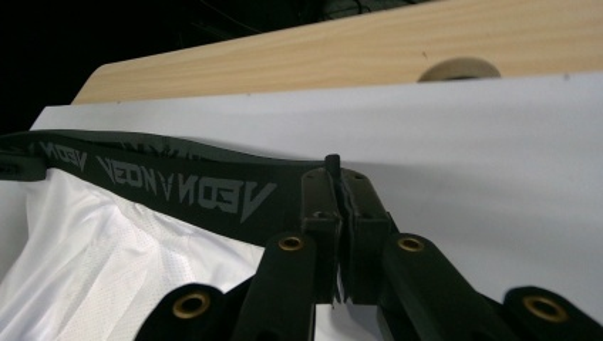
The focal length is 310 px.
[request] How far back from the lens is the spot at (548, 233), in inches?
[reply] Approx. 4.8 inches.
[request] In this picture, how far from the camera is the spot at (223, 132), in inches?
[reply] Approx. 9.6 inches.
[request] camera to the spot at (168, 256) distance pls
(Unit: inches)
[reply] Approx. 8.3 inches.
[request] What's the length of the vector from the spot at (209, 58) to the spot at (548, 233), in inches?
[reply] Approx. 13.0 inches.
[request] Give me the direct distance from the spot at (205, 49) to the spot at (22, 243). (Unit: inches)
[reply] Approx. 11.1 inches.
